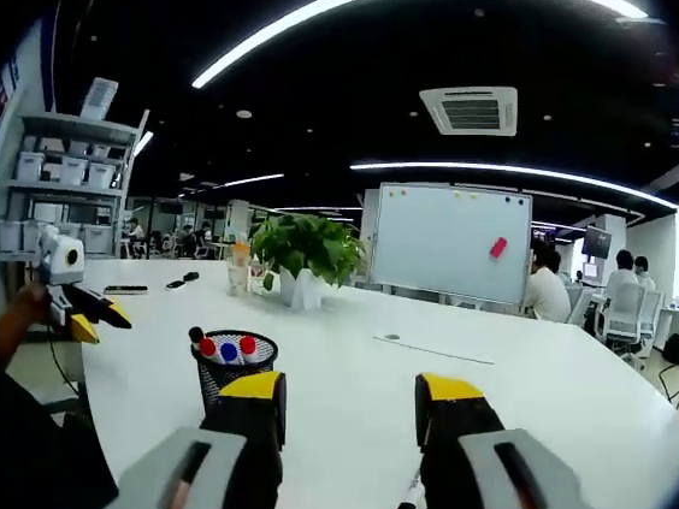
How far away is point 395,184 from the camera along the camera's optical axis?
145.6 cm

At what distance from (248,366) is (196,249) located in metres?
5.695

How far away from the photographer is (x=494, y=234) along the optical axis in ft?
3.825

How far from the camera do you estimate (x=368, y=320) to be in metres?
0.732

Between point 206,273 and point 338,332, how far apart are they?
93.7cm

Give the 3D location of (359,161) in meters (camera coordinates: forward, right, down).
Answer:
(4.409, 0.359, -1.685)

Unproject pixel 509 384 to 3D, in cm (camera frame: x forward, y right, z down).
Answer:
(33.3, 30.3, 22.9)

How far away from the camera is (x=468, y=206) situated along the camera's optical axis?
4.066 feet

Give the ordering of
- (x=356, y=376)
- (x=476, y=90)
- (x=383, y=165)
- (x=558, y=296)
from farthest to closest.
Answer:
(x=383, y=165)
(x=476, y=90)
(x=558, y=296)
(x=356, y=376)

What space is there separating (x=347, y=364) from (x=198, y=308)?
1.473 ft

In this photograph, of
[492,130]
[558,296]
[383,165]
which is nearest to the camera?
[558,296]

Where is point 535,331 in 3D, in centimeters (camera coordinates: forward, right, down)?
(64.9, 66.8, 25.8)

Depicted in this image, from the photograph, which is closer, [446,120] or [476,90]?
[476,90]

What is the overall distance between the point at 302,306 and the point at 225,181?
18.373 feet

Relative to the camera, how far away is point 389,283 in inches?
57.83

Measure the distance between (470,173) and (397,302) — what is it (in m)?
3.958

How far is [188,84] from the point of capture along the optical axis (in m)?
2.174

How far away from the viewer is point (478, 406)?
0.070 meters

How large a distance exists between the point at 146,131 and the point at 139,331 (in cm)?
461.4

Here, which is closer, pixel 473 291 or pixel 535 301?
pixel 473 291

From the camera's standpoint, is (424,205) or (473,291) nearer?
(473,291)

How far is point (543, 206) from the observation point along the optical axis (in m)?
4.105

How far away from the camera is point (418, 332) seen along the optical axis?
25.31 inches
